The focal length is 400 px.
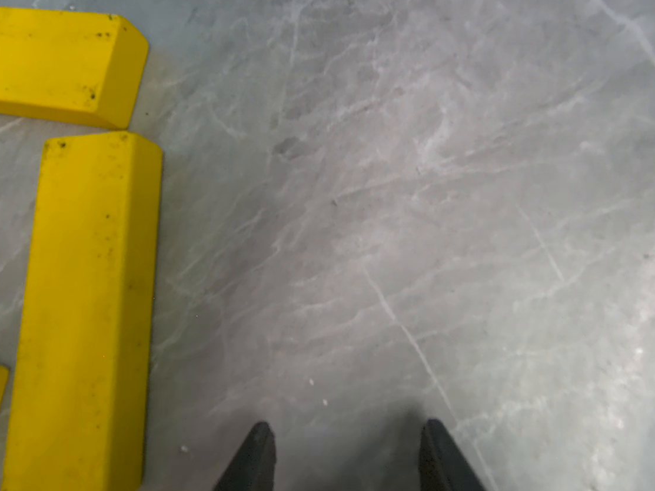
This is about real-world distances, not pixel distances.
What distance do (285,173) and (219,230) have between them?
0.025 m

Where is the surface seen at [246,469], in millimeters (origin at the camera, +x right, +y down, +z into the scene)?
(-15, 40, 81)

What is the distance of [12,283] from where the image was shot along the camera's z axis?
133mm

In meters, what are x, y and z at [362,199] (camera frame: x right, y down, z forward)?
(0.010, -0.013, 0.111)

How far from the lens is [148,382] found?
119mm

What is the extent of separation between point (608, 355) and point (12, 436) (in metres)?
0.151

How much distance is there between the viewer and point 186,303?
11.9 centimetres

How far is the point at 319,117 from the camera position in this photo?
0.116 meters

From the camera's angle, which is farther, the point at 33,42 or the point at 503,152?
the point at 33,42

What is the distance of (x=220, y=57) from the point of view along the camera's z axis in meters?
0.126

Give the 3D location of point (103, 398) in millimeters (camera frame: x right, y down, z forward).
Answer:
(-57, 36, 107)

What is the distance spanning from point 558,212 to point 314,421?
0.082 m

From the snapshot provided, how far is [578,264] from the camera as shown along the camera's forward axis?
0.097 meters

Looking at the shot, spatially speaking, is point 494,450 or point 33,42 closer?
point 494,450

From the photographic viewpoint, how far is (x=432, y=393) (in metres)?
0.101

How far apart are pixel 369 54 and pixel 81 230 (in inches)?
3.72

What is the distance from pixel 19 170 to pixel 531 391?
169mm

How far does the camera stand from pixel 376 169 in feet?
0.363

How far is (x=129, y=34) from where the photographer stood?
0.400 ft

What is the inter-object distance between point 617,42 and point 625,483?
0.339ft
